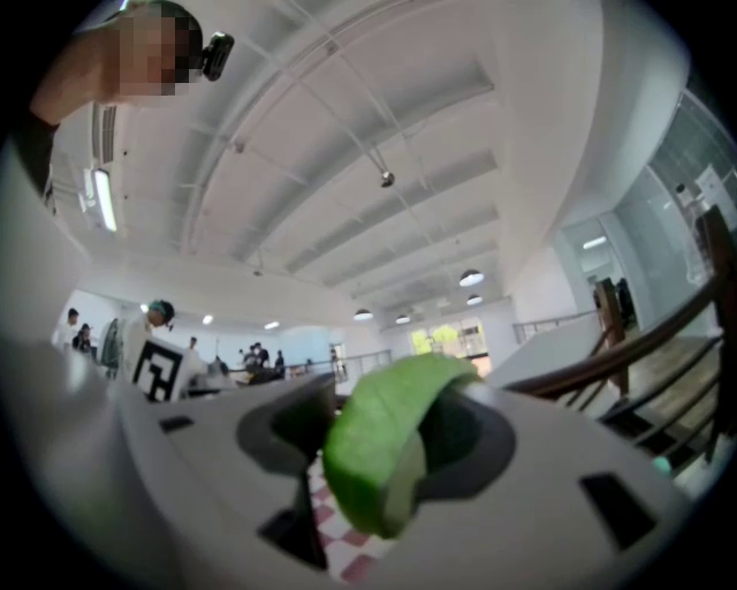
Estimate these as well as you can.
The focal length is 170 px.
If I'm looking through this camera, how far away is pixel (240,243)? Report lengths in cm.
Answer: 345.0 centimeters.
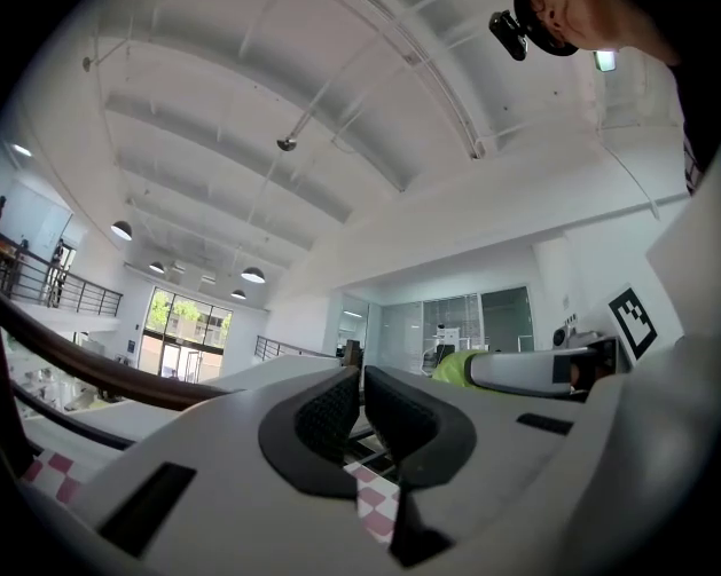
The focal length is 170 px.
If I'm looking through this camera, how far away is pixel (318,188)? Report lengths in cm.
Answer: 303.8 centimeters.
